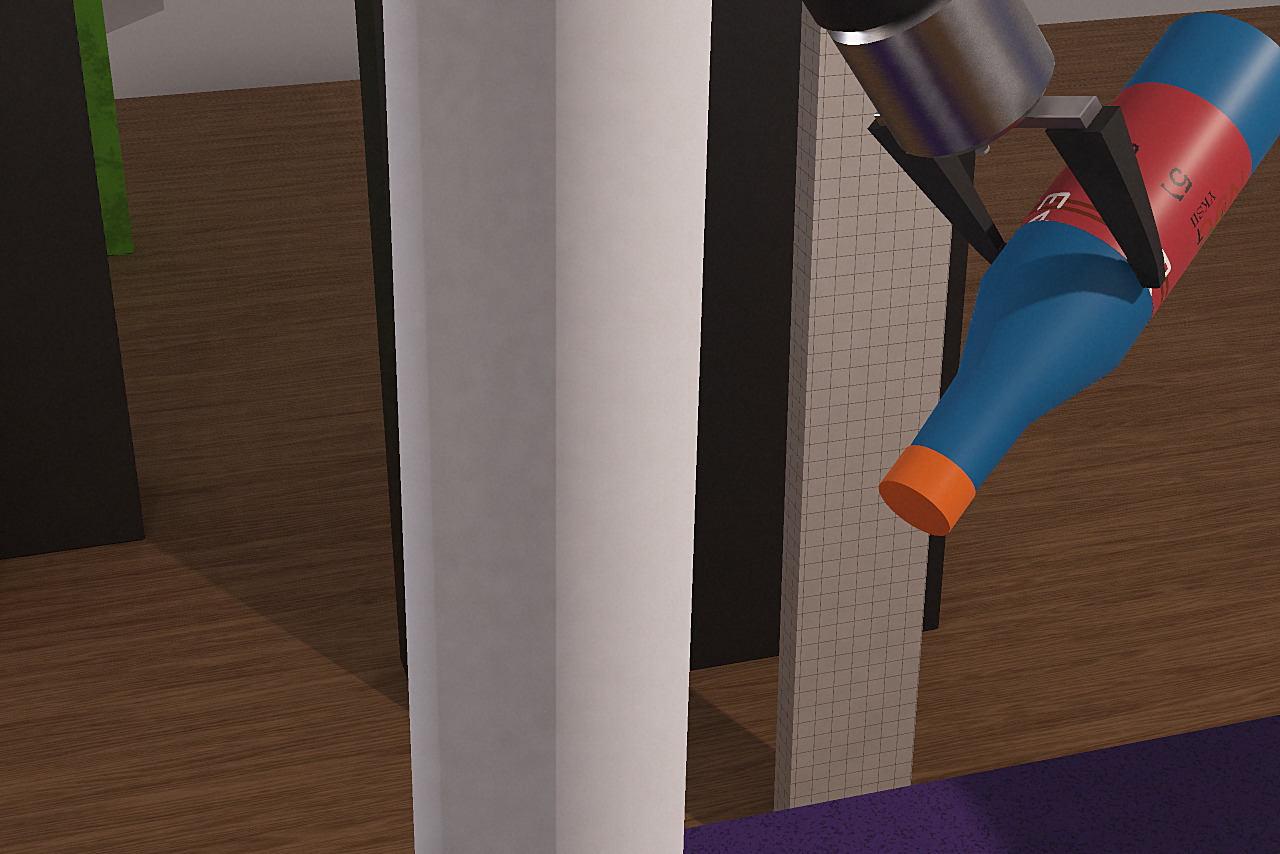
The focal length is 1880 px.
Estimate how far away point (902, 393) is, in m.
1.824
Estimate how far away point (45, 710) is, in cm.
234.7
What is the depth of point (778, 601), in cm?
241.1
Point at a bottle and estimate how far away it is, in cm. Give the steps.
Position in the image: (1078, 269)
Endpoints: (903, 518), (1263, 34)
Size in pixels = √((1263 - 903)² + (518 - 34)²) = 603 px
True size ≈ 23.5 cm
Depth = focal length · true size / size in pixels = 1880 · 23.5 / 603 = 73.3 cm
